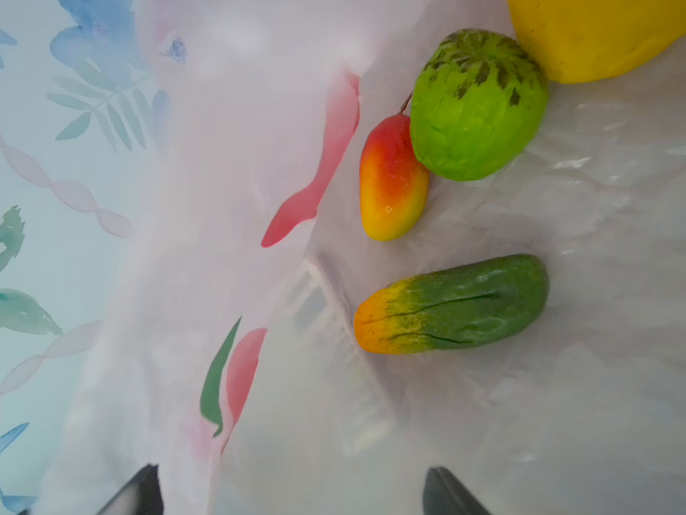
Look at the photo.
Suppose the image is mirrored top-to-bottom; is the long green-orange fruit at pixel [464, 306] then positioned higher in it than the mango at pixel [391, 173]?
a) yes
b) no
a

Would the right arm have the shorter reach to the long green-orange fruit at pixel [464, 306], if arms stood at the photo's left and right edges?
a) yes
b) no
a

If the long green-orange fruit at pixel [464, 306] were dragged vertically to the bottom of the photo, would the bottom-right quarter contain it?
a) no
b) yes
b

